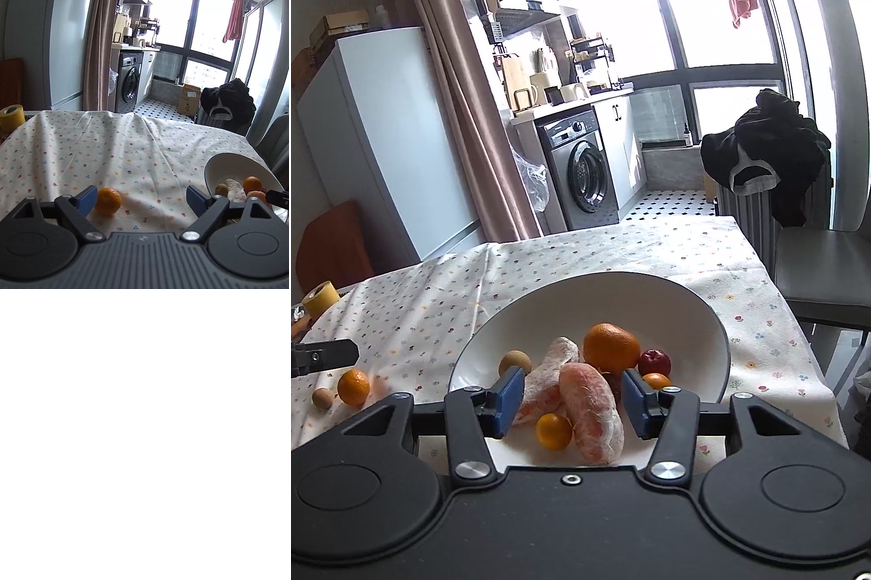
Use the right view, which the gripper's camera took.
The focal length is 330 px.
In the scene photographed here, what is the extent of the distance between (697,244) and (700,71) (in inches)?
95.51

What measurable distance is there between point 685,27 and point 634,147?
1122 millimetres

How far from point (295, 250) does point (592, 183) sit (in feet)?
5.33

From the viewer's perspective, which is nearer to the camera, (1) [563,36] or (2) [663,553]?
(2) [663,553]

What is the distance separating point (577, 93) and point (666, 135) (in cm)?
106.4

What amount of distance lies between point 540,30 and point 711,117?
62.37 inches

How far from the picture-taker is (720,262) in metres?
0.35

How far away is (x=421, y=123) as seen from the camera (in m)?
0.97

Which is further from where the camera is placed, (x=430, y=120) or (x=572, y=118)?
(x=572, y=118)

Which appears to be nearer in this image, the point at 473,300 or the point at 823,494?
the point at 823,494

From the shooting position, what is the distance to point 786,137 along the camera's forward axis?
2.618 feet

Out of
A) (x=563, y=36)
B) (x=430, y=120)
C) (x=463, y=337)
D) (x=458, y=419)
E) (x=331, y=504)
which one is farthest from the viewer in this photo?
(x=563, y=36)

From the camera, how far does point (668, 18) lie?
1842mm

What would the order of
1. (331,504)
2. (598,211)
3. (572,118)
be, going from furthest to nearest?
(598,211), (572,118), (331,504)

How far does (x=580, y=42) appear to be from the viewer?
2.20 metres

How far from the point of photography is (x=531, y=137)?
1492 millimetres

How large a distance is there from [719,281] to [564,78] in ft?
8.85

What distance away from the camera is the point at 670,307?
26.4 cm

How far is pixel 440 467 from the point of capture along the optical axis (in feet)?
0.69

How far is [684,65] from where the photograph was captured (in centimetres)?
205.2

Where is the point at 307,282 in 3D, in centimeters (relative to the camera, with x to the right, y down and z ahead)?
(-110.5, -3.3, 101.3)

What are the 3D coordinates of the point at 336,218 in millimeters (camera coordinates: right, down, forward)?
(-919, -274, 990)

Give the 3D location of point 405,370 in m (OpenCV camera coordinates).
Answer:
(-0.190, 0.087, 0.319)
